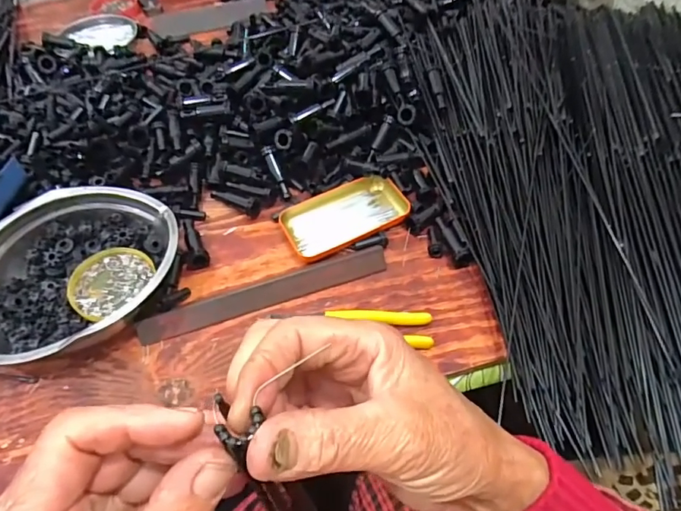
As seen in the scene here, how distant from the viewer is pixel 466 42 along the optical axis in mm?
680

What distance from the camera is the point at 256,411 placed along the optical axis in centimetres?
17.6

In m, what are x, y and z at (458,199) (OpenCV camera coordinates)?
(0.136, -0.064, 0.560)

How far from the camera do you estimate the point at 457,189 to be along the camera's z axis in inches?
22.32

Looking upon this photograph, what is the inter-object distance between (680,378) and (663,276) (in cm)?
10.2

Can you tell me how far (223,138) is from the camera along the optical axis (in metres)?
0.623

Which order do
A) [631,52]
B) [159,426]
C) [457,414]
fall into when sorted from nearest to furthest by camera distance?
[159,426], [457,414], [631,52]

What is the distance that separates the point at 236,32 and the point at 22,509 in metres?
0.802

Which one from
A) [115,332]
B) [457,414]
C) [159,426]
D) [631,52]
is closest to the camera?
[159,426]

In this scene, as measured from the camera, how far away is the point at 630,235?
510 mm

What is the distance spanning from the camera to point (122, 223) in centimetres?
55.9

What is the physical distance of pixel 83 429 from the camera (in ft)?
0.552

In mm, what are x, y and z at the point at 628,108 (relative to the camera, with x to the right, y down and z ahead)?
(345, -177, 586)

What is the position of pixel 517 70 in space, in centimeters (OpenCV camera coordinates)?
(22.9, -23.9, 63.1)

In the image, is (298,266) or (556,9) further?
(556,9)

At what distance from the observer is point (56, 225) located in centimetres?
54.5

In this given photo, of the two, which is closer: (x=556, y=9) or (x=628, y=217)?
(x=628, y=217)

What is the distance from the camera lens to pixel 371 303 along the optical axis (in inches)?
20.43

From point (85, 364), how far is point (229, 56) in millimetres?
515

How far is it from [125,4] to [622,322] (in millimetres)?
1000

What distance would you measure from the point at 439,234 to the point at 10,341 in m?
0.458

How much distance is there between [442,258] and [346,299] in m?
0.118
